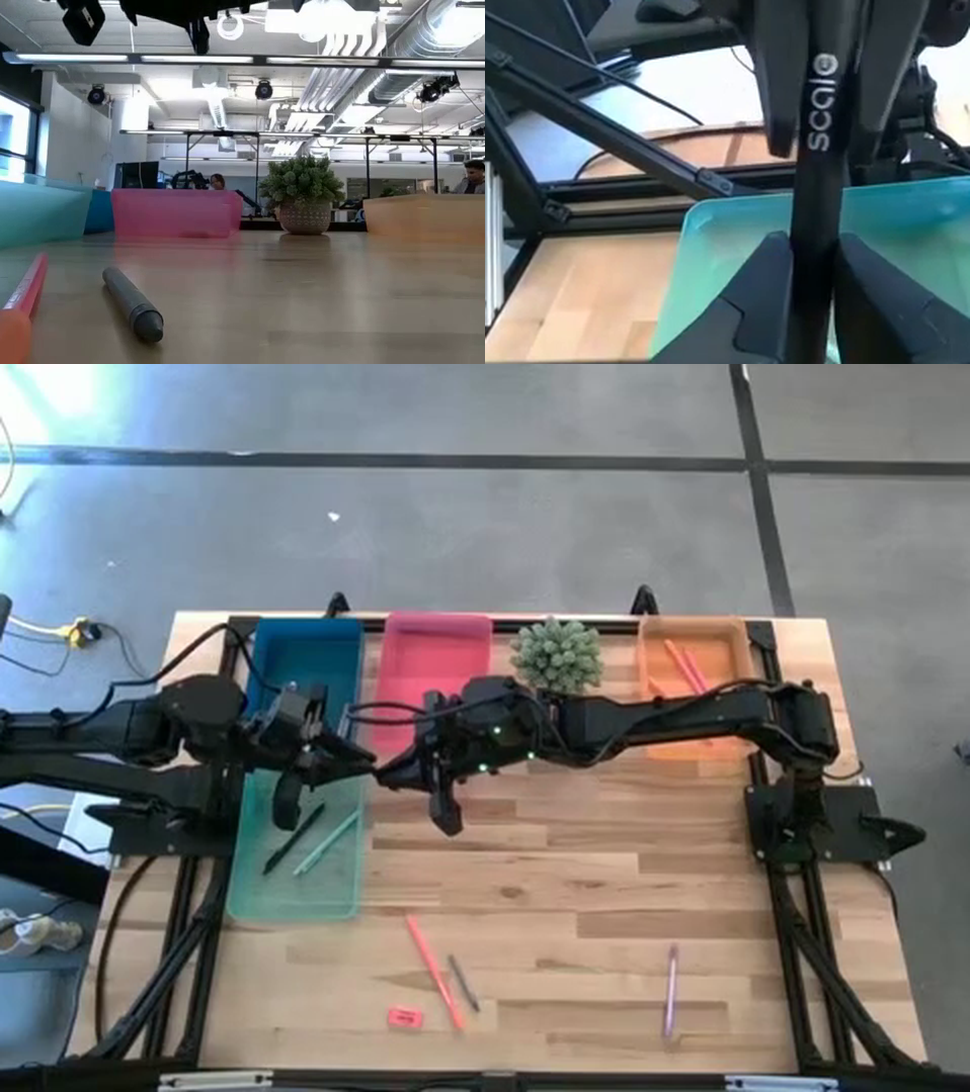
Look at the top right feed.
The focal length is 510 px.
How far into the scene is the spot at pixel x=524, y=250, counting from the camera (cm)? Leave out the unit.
55.8
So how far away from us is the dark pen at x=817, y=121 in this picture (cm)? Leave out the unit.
9.4
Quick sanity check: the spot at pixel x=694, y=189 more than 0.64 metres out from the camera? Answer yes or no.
no
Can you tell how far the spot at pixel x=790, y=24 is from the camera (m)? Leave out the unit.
0.093
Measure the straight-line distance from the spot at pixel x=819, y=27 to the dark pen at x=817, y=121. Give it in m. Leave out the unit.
0.017
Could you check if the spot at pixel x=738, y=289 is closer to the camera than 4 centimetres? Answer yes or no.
no
